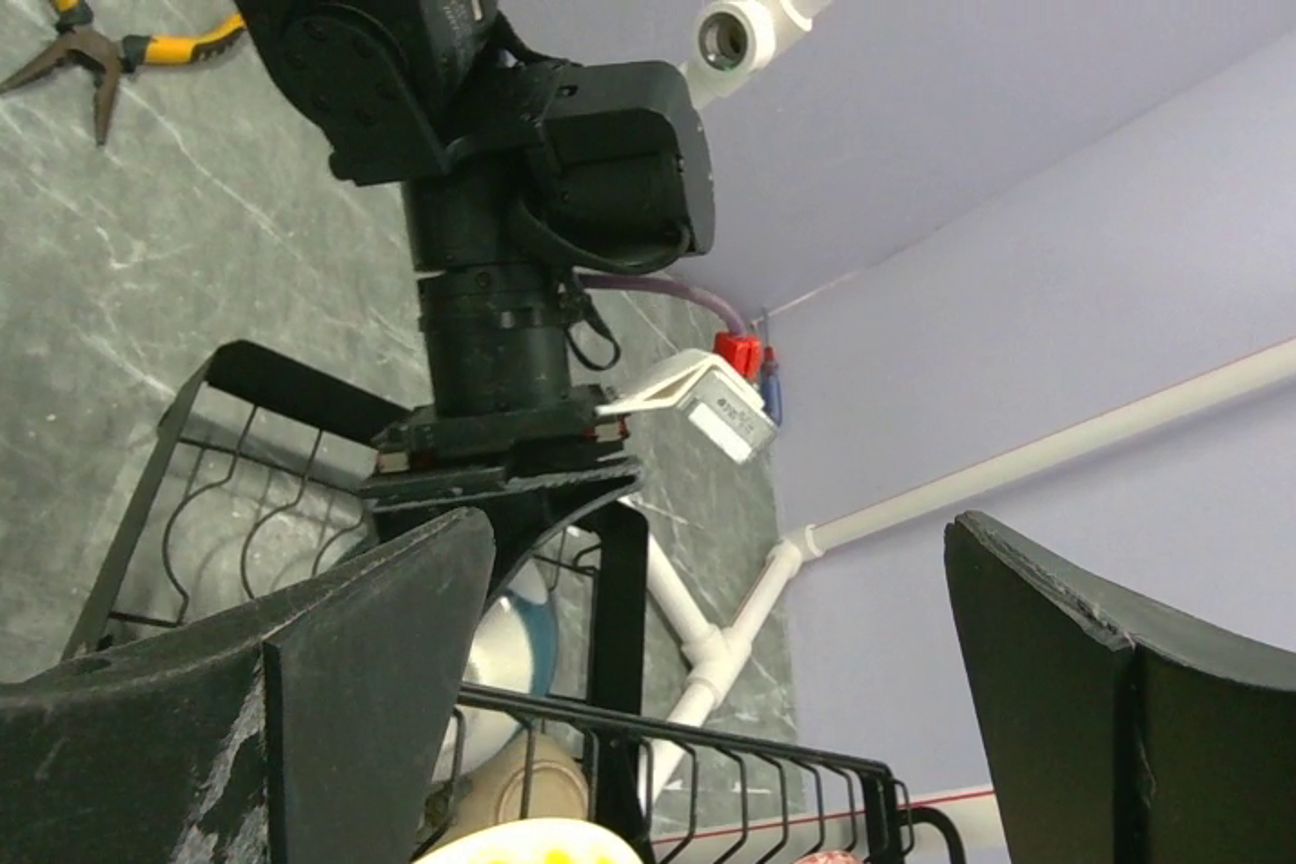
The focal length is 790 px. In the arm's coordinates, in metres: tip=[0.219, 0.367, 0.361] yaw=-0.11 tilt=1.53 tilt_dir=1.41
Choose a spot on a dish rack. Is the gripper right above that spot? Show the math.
Dish rack: at (244, 516)
Spot straight below the gripper: (87, 789)
Gap right in the image ≈ 0.012 m
Gap up in the image ≈ 0.138 m
Image right, in the arm's axes = (cos(yaw), sin(yaw)) = (cos(-0.11), sin(-0.11)) = (0.994, -0.110)
Image up, in the arm's axes = (-sin(yaw), cos(yaw)) = (0.110, 0.994)
Move = gap right × image right + gap up × image up = 0.012 × (0.994, -0.110) + 0.138 × (0.110, 0.994) = (0.027, 0.136) m
New position = tip + move = (0.219, 0.367) + (0.027, 0.136) = (0.246, 0.503) m
Length of the move = √(0.027² + 0.136²) = 0.139 m
Lined up (within 0.02 m)? 0.139 ≥ 0.02, so no
